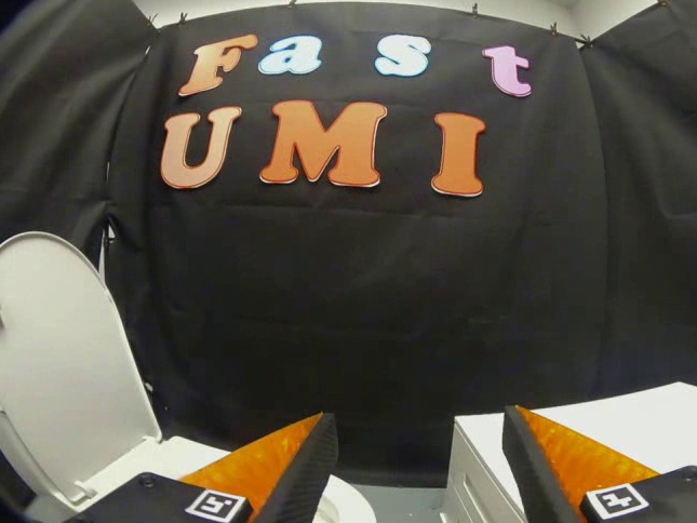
the point at column 496, row 139 depth from viewpoint:
41.1 in
measured depth of the point at column 242, row 183:
44.6 in
camera-to-black cloth wall seen at column 371, row 306 distance:
42.6 in
